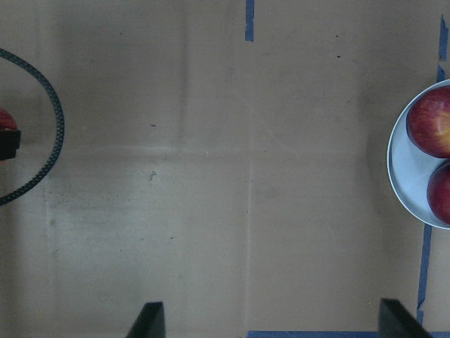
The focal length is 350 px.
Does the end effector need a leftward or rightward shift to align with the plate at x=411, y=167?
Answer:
right
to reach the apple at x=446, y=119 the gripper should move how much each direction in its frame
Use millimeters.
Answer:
199 right / 104 up / 214 forward
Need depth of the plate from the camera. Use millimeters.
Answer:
433
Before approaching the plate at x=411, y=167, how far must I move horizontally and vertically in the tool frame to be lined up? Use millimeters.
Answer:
194 right / 51 up
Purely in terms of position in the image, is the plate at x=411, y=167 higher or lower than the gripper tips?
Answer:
higher
